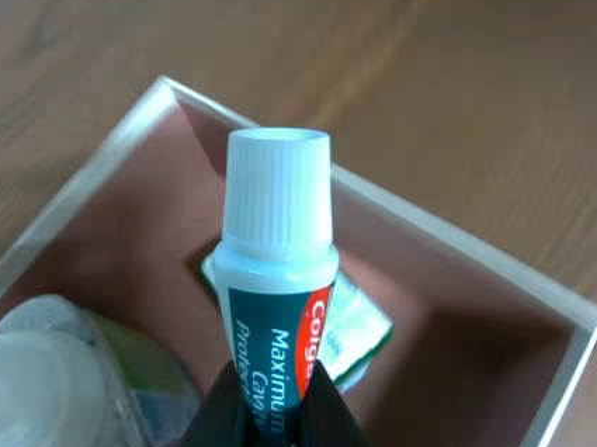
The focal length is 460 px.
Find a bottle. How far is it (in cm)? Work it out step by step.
Location: (274, 255)
Edges: (217, 285), (332, 285)
Size in pixels = 332 - 217 = 115 px
Actual size ~ 1.8 cm
Depth = focal length * actual size / size in pixels = 460 * 1.8 / 115 = 7.2 cm
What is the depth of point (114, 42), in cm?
35.1
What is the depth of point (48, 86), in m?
0.34
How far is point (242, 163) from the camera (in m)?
0.07
